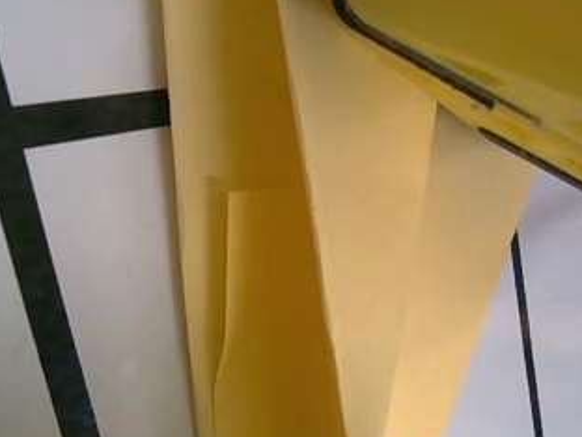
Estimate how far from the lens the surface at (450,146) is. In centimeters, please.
Approx. 13 centimeters.
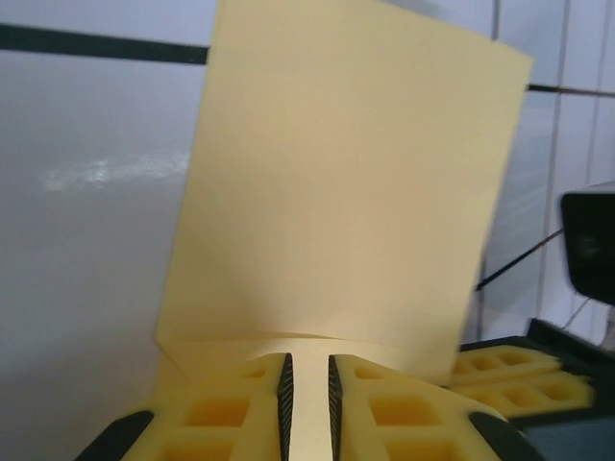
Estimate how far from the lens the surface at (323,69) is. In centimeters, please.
Approx. 10 centimeters.
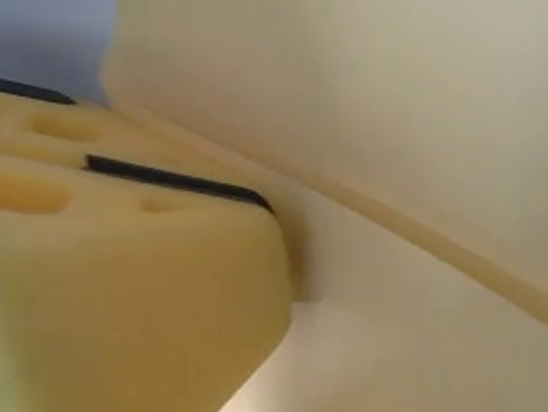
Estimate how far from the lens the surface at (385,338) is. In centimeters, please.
Approx. 9 centimeters.
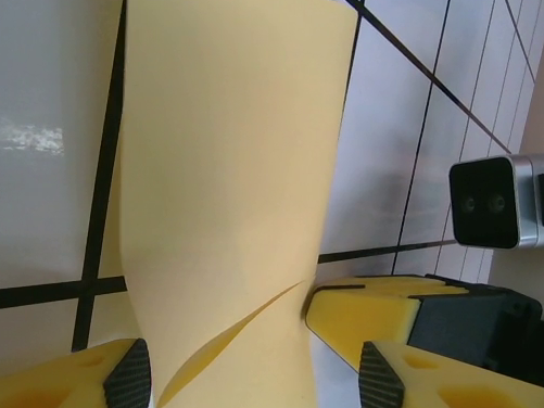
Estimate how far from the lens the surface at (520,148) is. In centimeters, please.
Approx. 61 centimeters.
